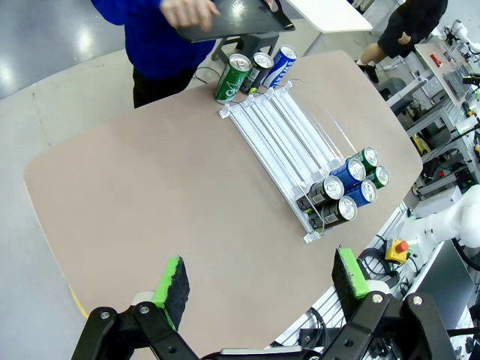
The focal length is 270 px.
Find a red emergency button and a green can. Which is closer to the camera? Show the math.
Red emergency button: pixel (402, 247), depth ~ 79.9 cm
Green can: pixel (238, 65), depth ~ 55.5 cm
Comparison: 55.5 < 79.9
Closer: green can
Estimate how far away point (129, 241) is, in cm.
48.3
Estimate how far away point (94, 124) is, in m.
1.415
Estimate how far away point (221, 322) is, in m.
0.491
